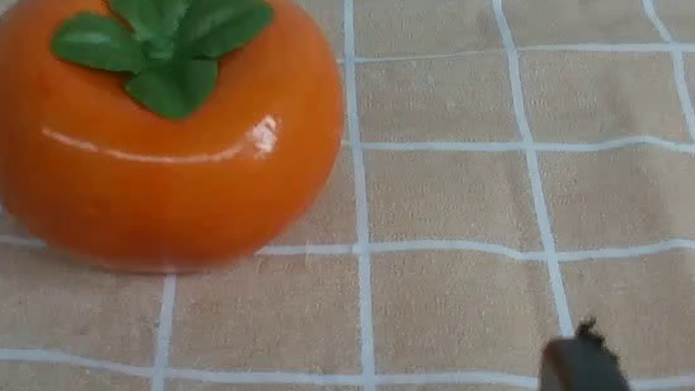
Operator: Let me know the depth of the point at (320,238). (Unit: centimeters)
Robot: 29.9
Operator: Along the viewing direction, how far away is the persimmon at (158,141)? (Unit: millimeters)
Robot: 251
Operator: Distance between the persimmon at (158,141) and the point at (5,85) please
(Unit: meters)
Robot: 0.039
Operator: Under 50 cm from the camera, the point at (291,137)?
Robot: Yes
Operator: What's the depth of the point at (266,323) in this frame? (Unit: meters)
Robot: 0.279
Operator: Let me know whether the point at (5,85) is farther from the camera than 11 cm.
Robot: Yes
